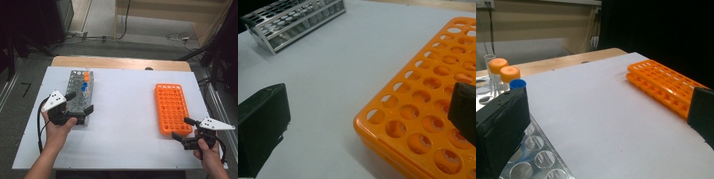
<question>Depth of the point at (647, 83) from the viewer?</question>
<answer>approx. 17.3 inches</answer>
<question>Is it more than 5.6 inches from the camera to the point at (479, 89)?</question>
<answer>yes</answer>
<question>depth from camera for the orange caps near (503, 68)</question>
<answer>approx. 7.1 inches</answer>
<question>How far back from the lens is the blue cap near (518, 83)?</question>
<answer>approx. 6.6 inches</answer>
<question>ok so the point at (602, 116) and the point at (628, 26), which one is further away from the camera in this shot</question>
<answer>the point at (628, 26)</answer>
